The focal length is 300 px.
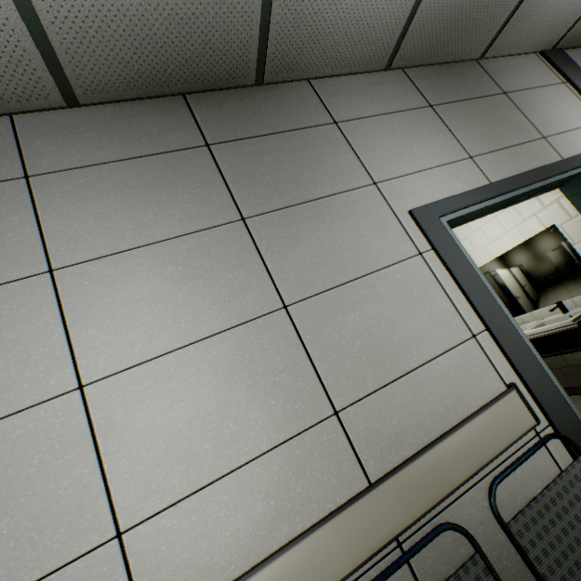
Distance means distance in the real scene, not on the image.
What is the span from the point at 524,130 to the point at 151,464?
10.3 ft

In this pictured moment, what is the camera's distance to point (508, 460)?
49.5 inches

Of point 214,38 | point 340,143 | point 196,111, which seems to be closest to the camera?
point 214,38

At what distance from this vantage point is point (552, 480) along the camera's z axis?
47.0 inches

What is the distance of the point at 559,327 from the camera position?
301cm

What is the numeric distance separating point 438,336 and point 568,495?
762mm

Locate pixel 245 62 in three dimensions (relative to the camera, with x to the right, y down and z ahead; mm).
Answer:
(-249, -1268, 1670)

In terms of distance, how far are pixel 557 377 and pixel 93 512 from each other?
4926mm

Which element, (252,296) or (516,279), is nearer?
(252,296)

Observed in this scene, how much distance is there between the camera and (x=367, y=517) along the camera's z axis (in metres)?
1.04

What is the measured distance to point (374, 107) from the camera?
6.53 ft

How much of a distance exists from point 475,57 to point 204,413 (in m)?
3.28

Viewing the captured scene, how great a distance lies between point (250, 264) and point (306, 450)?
81 centimetres

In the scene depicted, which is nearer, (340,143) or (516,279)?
(340,143)

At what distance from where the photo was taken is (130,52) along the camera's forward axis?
1.40 metres

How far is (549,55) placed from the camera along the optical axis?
2744 mm

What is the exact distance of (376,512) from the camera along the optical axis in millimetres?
1048

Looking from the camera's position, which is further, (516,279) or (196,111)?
(516,279)

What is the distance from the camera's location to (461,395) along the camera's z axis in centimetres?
133

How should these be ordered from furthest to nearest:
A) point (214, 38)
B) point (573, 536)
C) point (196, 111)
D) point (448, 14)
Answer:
point (448, 14) > point (196, 111) > point (214, 38) > point (573, 536)

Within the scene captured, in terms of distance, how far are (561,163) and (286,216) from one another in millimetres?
2141

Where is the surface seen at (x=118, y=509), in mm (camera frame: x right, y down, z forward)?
(-551, 703, 951)

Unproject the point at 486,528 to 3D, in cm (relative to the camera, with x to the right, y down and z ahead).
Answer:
(76, 92, 114)
